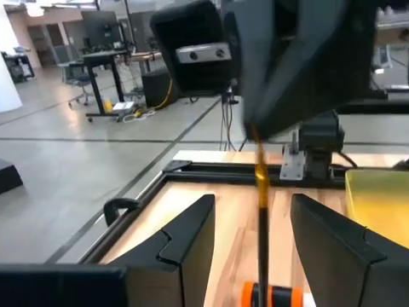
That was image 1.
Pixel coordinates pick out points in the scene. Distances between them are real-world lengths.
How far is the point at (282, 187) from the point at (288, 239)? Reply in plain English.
I get 16.0 cm.
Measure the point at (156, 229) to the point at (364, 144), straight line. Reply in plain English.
Estimated: 261.5 cm.
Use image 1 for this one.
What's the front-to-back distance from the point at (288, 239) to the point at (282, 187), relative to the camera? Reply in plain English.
The point at (282, 187) is 14.1 cm farther back.
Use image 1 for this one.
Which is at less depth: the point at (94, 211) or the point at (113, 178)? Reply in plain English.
Looks like the point at (94, 211).
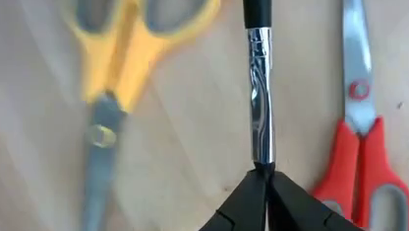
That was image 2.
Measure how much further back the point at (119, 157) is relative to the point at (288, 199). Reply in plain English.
It's 10.5 cm deeper.
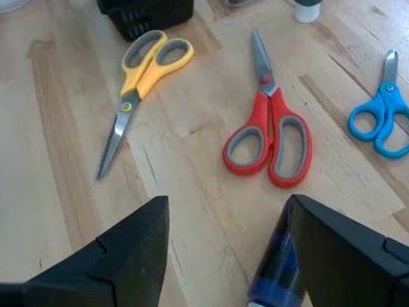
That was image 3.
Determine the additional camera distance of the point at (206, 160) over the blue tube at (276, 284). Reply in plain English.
Something like 9.2 cm.
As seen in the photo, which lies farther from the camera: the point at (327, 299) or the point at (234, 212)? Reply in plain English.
The point at (234, 212), it's more distant.
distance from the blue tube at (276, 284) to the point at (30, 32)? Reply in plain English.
My estimate is 43.3 cm.
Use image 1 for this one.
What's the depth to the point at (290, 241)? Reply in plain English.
It's 45.9 cm away.
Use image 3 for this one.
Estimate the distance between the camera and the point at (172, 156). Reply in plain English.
Depth: 30.8 cm.
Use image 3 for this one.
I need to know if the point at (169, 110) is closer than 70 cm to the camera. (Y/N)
Y
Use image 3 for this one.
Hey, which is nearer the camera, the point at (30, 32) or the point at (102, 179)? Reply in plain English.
The point at (102, 179) is the nearer one.
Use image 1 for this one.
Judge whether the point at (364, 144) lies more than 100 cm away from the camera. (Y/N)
Y
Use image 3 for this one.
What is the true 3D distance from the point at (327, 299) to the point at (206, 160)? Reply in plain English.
They're about 22.2 cm apart.
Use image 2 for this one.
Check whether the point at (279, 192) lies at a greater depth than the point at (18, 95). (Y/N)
N
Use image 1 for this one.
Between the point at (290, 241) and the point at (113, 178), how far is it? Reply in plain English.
My estimate is 243.6 cm.
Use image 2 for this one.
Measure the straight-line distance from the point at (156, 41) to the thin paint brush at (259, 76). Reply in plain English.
Around 8.6 cm, point to point.
